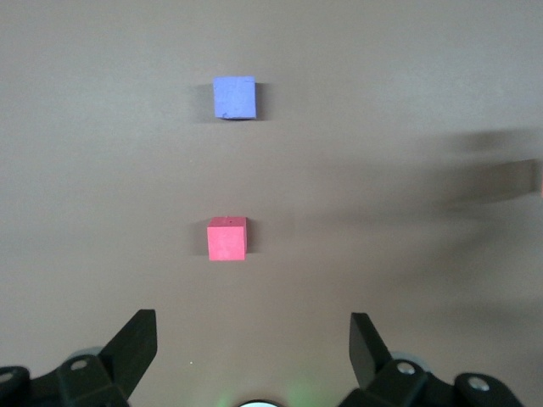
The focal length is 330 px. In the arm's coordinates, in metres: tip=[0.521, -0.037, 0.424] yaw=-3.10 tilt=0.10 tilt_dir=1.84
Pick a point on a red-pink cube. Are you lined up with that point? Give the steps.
Red-pink cube: at (226, 232)
Going straight down, the gripper lands at: (262, 197)
Error right in the image ≈ -0.059 m
Error up in the image ≈ -0.049 m
Image right, in the arm's axes = (cos(yaw), sin(yaw)) = (cos(-3.10), sin(-3.10)) = (-0.999, -0.042)
Image up, in the arm's axes = (-sin(yaw), cos(yaw)) = (0.042, -0.999)
Move = error right * image right + error up * image up = -0.059 * (-0.999, -0.042) + (-0.049) * (0.042, -0.999) = (0.057, 0.051) m
New position = tip + move = (0.521, -0.037) + (0.057, 0.051) = (0.578, 0.014) m
Distance to move = sqrt(0.057^2 + 0.051^2) = 0.076 m
Lined up (within 0.02 m)? 0.076 >= 0.02, so no
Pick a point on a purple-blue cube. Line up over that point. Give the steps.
Purple-blue cube: at (234, 92)
Going straight down, the gripper lands at: (262, 197)
Error right in the image ≈ -0.037 m
Error up in the image ≈ 0.169 m
Image right, in the arm's axes = (cos(yaw), sin(yaw)) = (cos(-3.10), sin(-3.10)) = (-0.999, -0.042)
Image up, in the arm's axes = (-sin(yaw), cos(yaw)) = (0.042, -0.999)
Move = error right * image right + error up * image up = -0.037 * (-0.999, -0.042) + 0.169 * (0.042, -0.999) = (0.044, -0.167) m
New position = tip + move = (0.521, -0.037) + (0.044, -0.167) = (0.565, -0.204) m
Distance to move = sqrt(0.044^2 + (-0.167)^2) = 0.173 m
Lined up before moving (within 0.02 m)? 0.173 >= 0.02, so no
